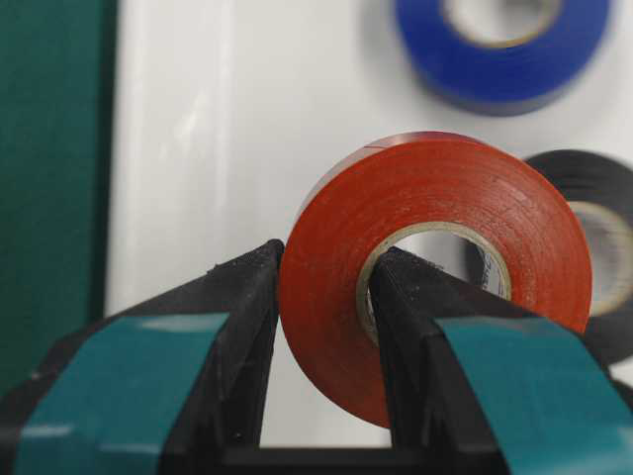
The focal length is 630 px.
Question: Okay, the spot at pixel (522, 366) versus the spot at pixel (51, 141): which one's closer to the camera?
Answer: the spot at pixel (522, 366)

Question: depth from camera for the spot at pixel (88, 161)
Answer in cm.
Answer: around 26.7 cm

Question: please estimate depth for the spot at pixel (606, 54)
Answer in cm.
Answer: around 21.9 cm

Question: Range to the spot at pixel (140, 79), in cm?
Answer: around 24.4 cm

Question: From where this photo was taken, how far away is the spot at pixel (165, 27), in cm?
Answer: around 24.4 cm

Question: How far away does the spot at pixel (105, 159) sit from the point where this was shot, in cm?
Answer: around 26.5 cm

